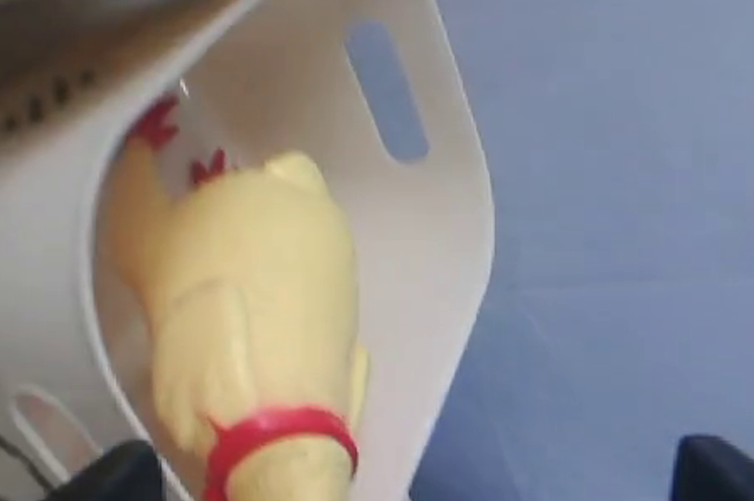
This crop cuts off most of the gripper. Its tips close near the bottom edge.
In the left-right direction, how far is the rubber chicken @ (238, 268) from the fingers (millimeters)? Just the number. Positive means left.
+57
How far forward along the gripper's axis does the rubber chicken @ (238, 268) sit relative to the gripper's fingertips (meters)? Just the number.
0.152
